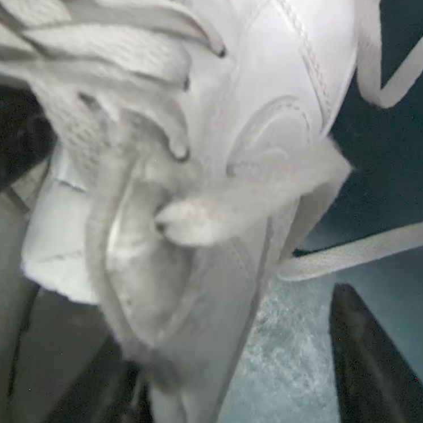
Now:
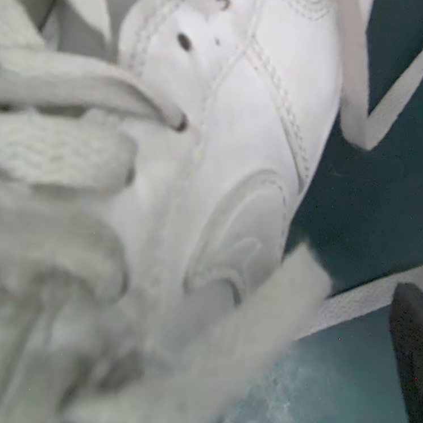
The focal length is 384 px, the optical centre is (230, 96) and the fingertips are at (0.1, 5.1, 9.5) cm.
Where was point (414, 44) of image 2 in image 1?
out of view
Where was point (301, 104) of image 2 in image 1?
[319, 45]
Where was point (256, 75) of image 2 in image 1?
[280, 19]
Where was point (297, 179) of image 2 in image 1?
[320, 111]
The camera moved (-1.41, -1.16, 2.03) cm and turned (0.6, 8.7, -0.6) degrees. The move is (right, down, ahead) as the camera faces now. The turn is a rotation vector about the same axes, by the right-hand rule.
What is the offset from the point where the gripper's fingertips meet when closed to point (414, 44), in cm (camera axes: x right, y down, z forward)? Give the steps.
In image 1: out of view, so can't triangulate
Estimated depth ≈ 15.4 cm
Right of the camera ≈ 7.4 cm
Down from the camera ≈ -1.9 cm
Offset = (right, down, depth) - fingertips = (7.4, -1.9, 15.4) - (0.1, 5.1, 9.5) = (7.3, -7.0, 5.9) cm
Between the fingers? no
